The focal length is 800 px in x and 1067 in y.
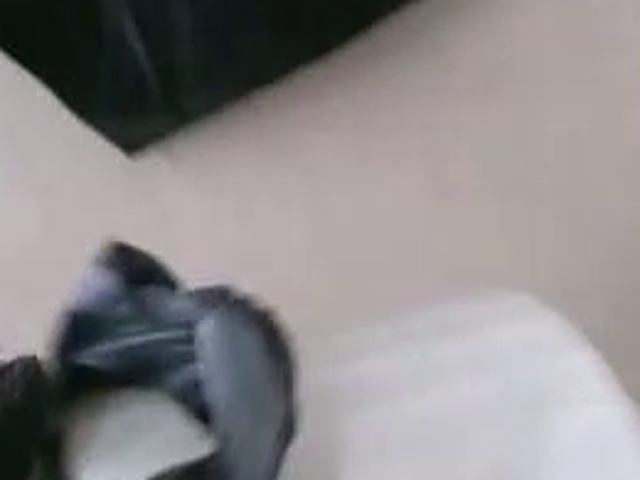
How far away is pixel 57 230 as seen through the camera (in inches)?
27.59

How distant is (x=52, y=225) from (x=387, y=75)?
0.354m

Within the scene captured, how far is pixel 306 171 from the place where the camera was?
0.559 metres

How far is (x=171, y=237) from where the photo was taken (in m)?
0.656

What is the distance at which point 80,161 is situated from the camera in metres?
0.630

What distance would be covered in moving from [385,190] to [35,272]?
38.4 cm

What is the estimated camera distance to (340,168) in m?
0.546

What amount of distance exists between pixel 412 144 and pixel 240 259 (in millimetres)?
191

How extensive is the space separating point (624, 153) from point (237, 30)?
0.227 meters

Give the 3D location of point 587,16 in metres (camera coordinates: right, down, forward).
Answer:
(0.136, -0.085, 0.422)

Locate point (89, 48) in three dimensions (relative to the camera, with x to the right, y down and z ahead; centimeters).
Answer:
(-14.4, -8.8, 50.6)

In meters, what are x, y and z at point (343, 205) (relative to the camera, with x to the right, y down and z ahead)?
(0.016, -0.017, 0.570)

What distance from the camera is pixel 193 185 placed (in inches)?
23.81

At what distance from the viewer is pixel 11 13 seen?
0.494 m

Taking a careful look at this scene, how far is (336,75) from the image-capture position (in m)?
0.497

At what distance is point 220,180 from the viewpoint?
0.592m

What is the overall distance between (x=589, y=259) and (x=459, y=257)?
3.43 inches
